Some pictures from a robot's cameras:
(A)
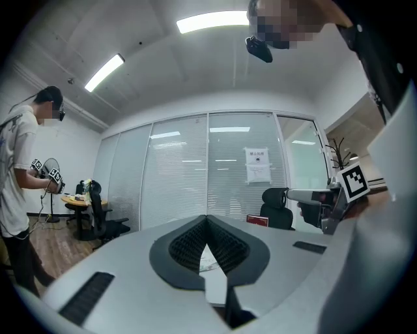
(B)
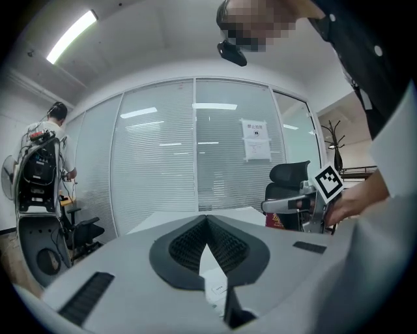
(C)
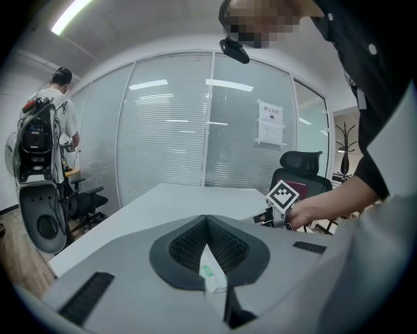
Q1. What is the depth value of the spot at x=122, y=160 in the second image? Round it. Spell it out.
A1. Ninety-six centimetres

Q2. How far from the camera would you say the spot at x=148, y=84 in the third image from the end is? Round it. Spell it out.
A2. One hundred eighty-seven centimetres

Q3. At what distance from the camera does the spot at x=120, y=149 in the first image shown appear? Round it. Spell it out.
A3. One hundred seventy-eight centimetres

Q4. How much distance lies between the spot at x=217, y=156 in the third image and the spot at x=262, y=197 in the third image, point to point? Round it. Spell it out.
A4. Fifty-seven centimetres

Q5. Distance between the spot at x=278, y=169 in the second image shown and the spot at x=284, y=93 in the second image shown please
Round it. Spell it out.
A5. One hundred fifty centimetres

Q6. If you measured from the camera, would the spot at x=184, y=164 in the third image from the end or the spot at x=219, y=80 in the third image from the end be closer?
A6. The spot at x=184, y=164 in the third image from the end

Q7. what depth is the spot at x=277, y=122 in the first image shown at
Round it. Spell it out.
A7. One hundred thirty-one centimetres

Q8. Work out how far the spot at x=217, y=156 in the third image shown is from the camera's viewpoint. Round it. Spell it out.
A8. Ninety-seven centimetres

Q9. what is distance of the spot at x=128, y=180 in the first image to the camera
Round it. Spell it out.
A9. One hundred fifty-five centimetres

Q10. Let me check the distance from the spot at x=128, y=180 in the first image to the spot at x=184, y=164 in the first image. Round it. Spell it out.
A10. One hundred twenty centimetres

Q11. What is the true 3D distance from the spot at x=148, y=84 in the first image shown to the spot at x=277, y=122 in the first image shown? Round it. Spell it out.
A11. Three hundred seven centimetres

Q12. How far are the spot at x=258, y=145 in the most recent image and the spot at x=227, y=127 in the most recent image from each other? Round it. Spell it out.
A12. Thirty-seven centimetres

